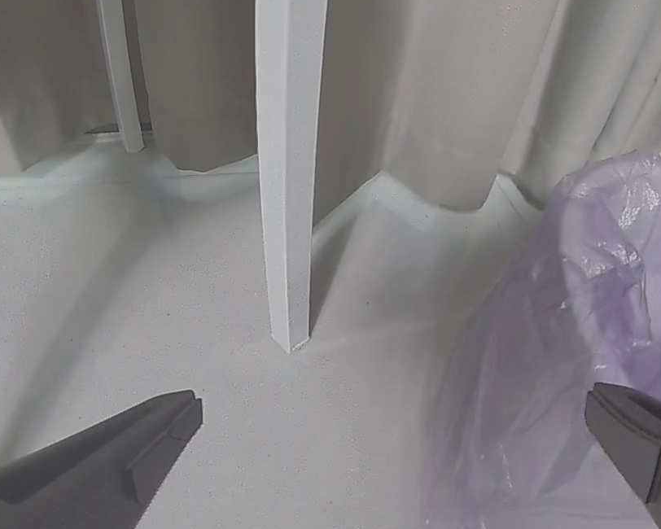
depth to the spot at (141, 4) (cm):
37.5
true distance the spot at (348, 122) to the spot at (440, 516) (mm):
369
